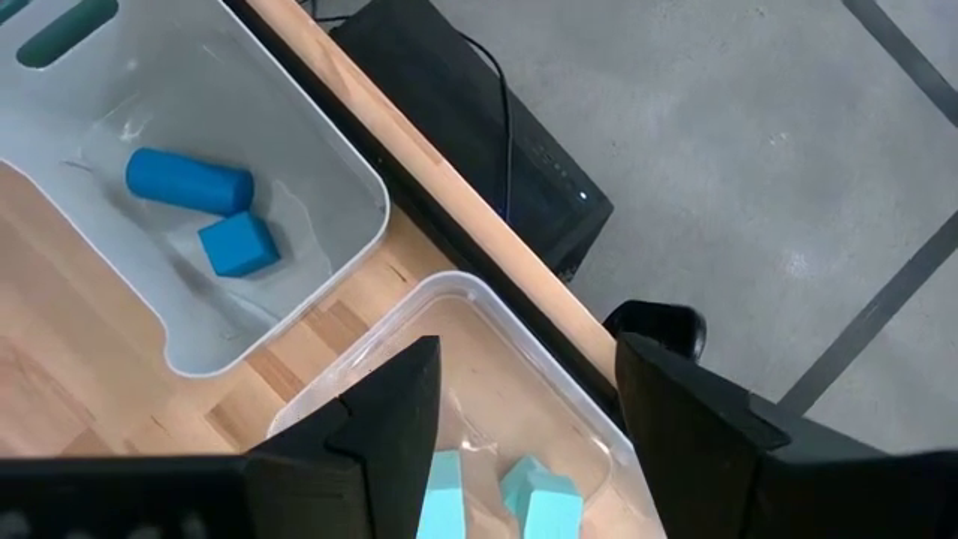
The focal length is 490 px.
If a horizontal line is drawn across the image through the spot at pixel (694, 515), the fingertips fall above it.
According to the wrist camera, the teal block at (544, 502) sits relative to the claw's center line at 0.156 m down.
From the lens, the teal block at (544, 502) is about 0.265 m away.
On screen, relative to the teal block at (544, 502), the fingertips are higher.
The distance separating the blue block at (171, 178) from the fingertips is 0.276 m.
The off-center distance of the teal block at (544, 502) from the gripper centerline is 0.019 m to the right.
